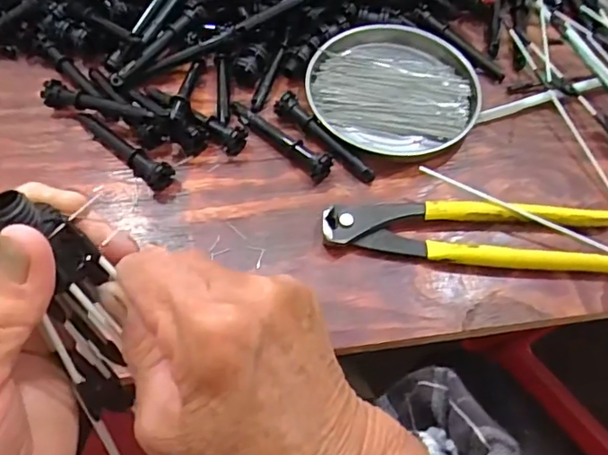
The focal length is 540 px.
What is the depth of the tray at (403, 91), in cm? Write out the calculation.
Edges: (304, 88), (480, 88)
Actual span ≈ 14.2 cm
Apparent span = 480 - 304 = 176 px
Depth = focal length * actual span / apparent span = 540 * 14.2 / 176 = 43.6 cm
